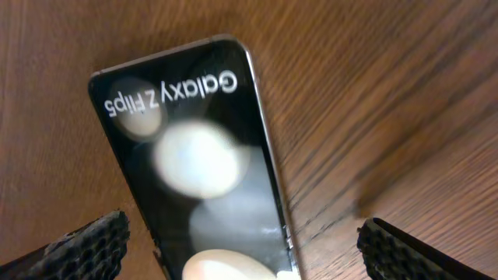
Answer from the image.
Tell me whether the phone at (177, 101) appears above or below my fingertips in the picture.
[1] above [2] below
[1]
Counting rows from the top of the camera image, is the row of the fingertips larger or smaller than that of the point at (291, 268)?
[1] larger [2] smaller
[2]
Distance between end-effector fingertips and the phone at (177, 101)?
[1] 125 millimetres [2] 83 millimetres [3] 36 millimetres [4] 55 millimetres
[4]
